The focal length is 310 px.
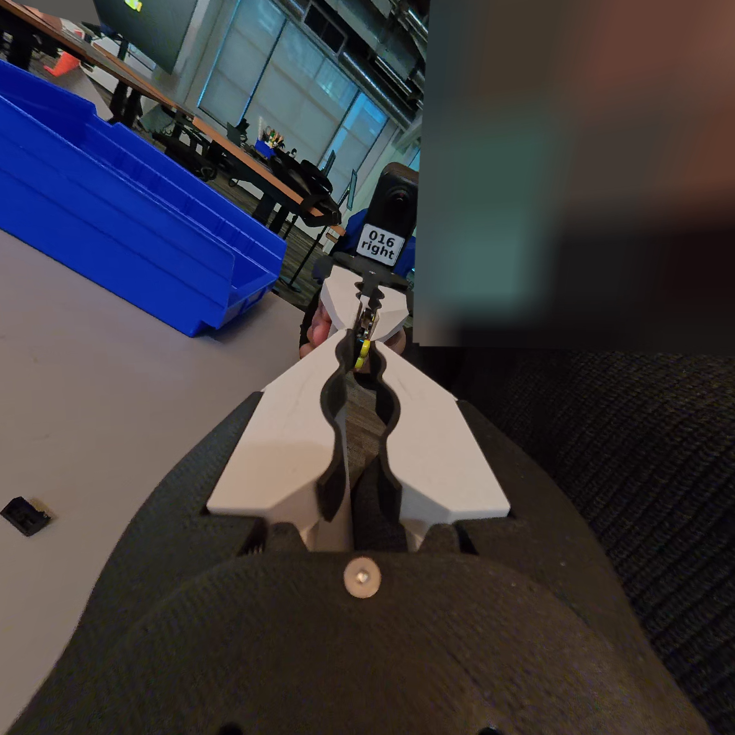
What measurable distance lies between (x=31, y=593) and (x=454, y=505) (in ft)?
0.565

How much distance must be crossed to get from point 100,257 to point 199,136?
3702 mm

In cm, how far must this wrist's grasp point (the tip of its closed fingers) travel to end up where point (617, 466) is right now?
15.1

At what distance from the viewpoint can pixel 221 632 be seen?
44mm

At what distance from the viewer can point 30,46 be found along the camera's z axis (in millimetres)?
1916

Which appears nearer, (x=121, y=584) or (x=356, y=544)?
(x=121, y=584)

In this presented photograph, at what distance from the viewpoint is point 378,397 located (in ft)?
0.354

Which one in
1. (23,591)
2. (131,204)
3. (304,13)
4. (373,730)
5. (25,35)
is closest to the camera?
(373,730)

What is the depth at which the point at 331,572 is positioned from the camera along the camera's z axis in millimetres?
51

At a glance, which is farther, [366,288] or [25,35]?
[25,35]

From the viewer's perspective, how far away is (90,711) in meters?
0.038

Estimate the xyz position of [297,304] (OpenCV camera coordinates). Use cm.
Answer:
(-64.2, -57.6, 281.9)

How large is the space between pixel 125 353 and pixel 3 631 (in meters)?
0.181

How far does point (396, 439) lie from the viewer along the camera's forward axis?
81mm

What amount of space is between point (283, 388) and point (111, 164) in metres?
0.516

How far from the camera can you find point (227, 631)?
4.4 cm

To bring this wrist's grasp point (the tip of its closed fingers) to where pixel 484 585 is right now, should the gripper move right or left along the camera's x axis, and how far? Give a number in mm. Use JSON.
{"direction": "right", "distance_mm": 19}

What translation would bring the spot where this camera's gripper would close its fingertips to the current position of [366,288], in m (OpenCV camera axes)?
(-0.001, -0.052, 0.110)

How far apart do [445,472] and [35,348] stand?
10.70 inches

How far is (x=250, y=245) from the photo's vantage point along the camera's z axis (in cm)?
45.0

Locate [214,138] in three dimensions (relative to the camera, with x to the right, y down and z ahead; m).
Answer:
(-0.647, -0.966, 1.301)

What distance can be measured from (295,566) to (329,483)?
0.020 meters

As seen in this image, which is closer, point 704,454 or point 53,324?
point 704,454

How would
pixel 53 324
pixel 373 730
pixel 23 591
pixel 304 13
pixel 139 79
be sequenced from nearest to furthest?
pixel 373 730, pixel 23 591, pixel 53 324, pixel 139 79, pixel 304 13

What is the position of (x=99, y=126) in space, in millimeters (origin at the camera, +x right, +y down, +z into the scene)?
(-339, -304, 390)

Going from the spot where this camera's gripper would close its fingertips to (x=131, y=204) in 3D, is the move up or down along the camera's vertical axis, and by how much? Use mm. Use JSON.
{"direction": "up", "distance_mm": 117}

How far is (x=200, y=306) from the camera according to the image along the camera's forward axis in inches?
11.51
